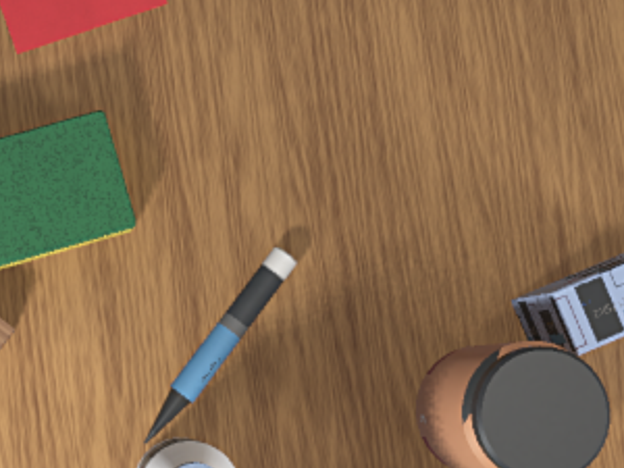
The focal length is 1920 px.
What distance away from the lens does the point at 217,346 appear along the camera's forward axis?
0.986m

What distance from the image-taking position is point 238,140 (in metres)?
1.011

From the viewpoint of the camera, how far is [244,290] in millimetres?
994

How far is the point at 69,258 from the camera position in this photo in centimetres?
99.4

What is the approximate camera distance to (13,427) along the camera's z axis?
983 millimetres

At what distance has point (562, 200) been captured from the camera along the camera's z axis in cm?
103.3

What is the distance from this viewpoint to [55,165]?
0.968 meters

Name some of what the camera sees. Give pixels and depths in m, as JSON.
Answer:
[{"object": "sponge", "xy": [30, 194], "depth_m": 0.965}, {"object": "jar", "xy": [514, 412], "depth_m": 0.881}]
